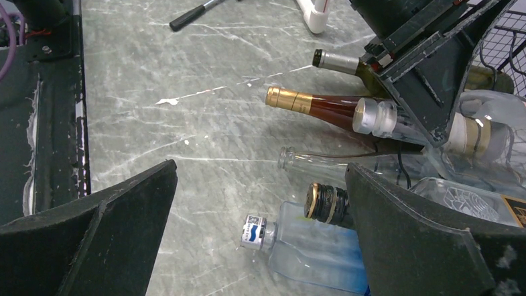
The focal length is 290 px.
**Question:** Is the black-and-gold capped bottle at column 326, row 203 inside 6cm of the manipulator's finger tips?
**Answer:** no

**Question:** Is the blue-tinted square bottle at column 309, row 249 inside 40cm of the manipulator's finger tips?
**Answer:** yes

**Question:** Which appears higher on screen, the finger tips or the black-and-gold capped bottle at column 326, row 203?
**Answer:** the finger tips

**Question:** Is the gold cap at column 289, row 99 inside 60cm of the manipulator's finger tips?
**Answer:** yes

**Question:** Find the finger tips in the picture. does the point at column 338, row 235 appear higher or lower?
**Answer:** lower

